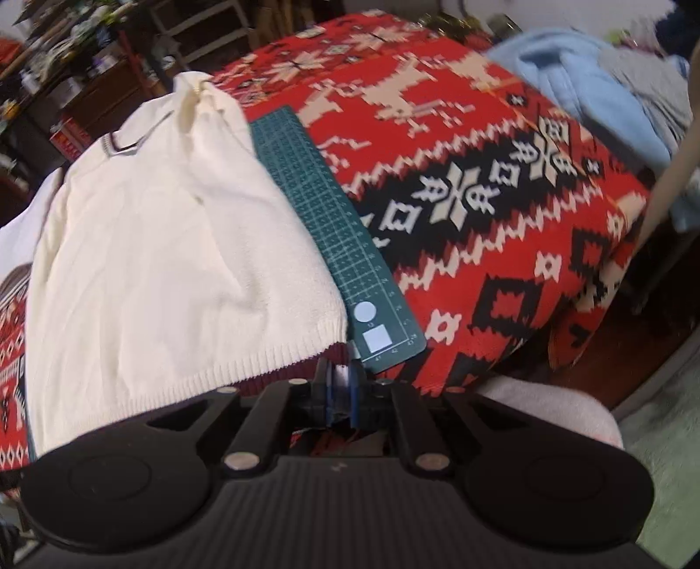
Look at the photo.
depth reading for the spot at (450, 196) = 221 millimetres
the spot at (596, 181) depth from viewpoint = 193 millimetres
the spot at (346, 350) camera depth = 182 millimetres
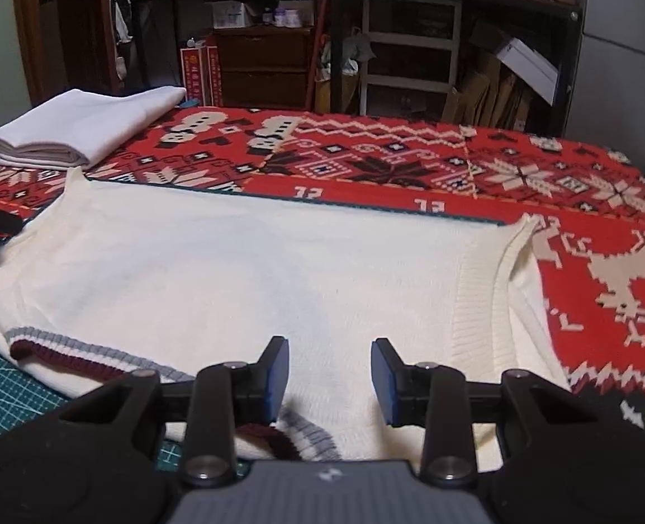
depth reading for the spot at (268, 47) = 1690 millimetres
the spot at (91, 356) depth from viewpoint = 208 millimetres
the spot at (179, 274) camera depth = 267 millimetres
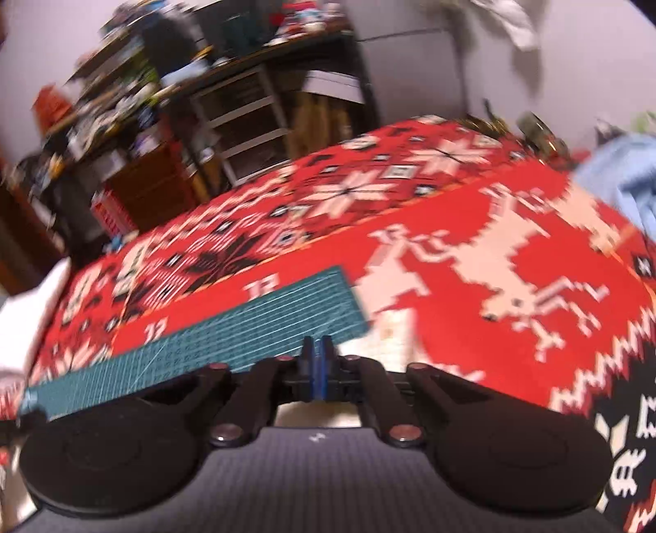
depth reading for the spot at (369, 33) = 1057 millimetres
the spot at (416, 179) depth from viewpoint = 287 millimetres
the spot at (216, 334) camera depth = 218 millimetres
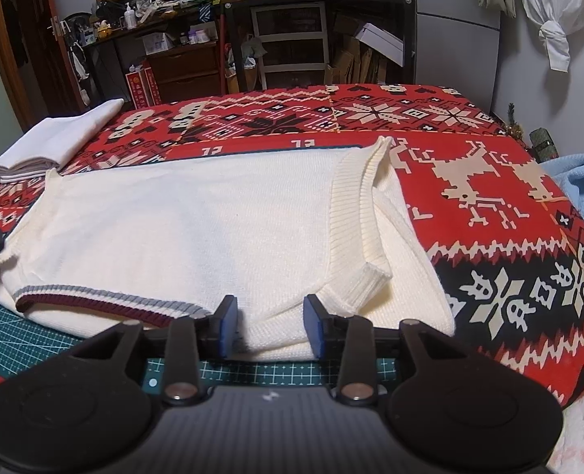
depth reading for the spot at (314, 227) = 214 millimetres
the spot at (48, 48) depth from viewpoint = 1367 millimetres
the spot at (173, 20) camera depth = 1411 millimetres
